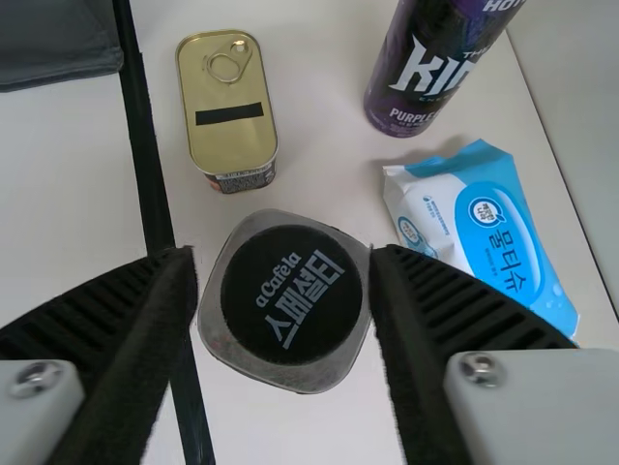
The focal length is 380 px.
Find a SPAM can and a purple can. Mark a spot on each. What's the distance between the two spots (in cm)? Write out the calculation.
SPAM can: at (228, 113), depth ≈ 24.4 cm
Purple can: at (437, 39), depth ≈ 19.2 cm
Gap in the image plane ≈ 11.9 cm
Depth gap = 24.4 - 19.2 = 5.2 cm
Total distance = √(gap in the image plane² + depth gap²) = √(11.9² + 5.2²) = 13.0 cm
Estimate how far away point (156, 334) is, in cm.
8.7
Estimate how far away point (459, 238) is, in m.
0.229
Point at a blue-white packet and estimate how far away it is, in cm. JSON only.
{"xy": [458, 210], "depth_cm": 23.4}
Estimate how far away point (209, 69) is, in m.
0.248
